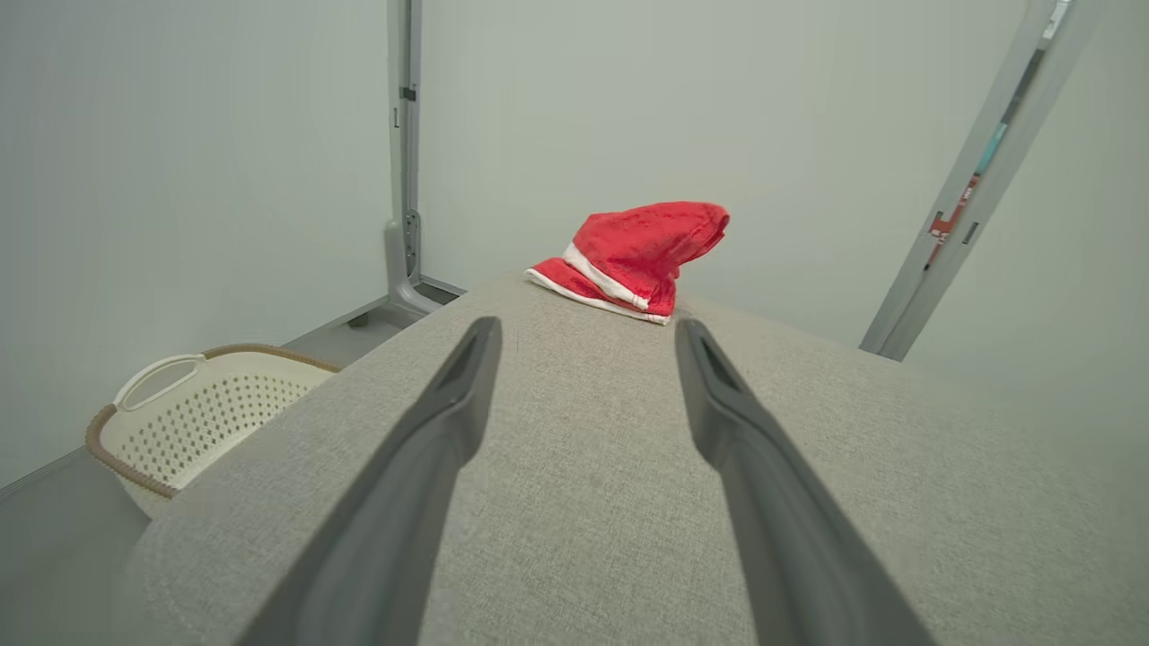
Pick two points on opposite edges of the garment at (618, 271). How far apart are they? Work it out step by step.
Physical size ≈ 11.3 cm
Endpoints: (605, 310), (640, 207)
Apparent size = √((640 − 605)² + (310 − 207)²) = 109 px
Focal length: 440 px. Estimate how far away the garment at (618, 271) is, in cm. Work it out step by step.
Distance = focal length × physical size / apparent size = 440 × 11.3 / 109 = 45.6 cm
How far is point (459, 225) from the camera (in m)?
0.986
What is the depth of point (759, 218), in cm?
74.8
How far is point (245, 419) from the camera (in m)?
0.676
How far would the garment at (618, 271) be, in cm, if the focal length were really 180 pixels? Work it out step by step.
Distance = focal length × physical size / apparent size = 180 × 11.3 / 109 = 18.7 cm
